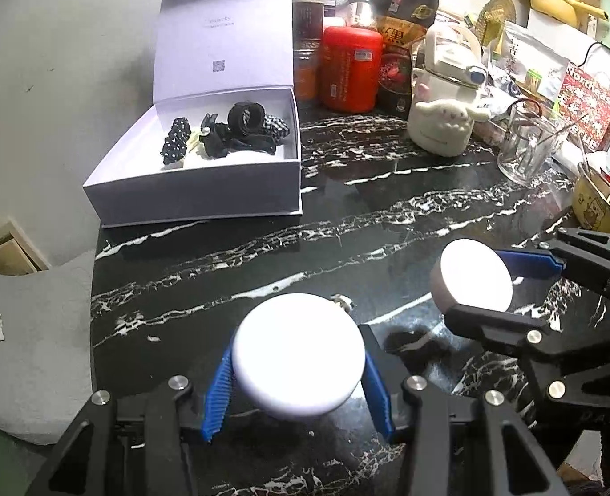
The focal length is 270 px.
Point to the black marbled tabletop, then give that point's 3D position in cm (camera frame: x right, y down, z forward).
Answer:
(352,221), at (4.5, -2.6, 25.6)

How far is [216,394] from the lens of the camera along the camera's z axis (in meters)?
0.076

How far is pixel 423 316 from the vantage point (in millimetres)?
192

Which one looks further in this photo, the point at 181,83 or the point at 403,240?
the point at 181,83

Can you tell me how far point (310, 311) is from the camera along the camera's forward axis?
99 millimetres

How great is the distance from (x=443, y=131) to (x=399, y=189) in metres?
0.113

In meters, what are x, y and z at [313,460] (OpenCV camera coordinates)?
(0.006, 0.126, 0.127)

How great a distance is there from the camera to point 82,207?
20.86 inches

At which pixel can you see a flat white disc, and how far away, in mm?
[300, 356], 87 mm

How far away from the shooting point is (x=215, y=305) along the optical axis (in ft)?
0.640

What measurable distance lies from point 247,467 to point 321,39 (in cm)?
54.8

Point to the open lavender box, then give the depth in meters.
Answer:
(200, 185), 0.225 meters

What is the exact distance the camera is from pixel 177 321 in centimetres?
18.5

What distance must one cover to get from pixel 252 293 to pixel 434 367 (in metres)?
0.147

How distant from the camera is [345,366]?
86 millimetres

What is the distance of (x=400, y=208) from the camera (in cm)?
27.2

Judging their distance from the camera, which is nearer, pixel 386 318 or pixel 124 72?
pixel 386 318

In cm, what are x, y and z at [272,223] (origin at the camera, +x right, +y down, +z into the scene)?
(-3.0, -2.3, 25.2)

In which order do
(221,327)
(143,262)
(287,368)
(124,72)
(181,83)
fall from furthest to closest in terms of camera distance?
(124,72) → (181,83) → (143,262) → (221,327) → (287,368)

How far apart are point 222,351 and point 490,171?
1.447 ft
